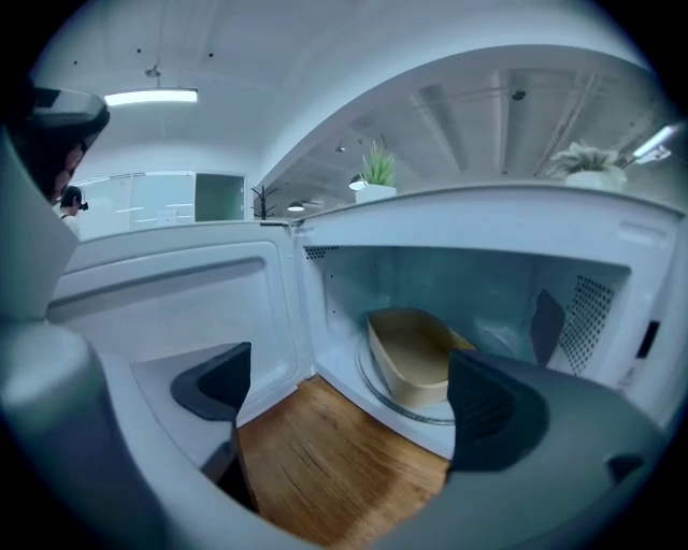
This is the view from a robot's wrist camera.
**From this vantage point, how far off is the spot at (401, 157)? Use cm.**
Looking through the camera, the spot at (401, 157) is about 386.0 cm away.

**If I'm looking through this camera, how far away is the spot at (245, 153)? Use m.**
The range from the camera to the spot at (245, 153) is 2.338 m.

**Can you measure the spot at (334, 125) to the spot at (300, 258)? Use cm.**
The spot at (300, 258) lies at a distance from the spot at (334, 125) of about 171.8 cm.

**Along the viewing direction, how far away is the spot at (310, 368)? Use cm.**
Along the camera's viewing axis, the spot at (310, 368) is 25.3 cm out.

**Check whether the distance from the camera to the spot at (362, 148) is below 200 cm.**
Nope.

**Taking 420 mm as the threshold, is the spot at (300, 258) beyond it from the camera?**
Nope.

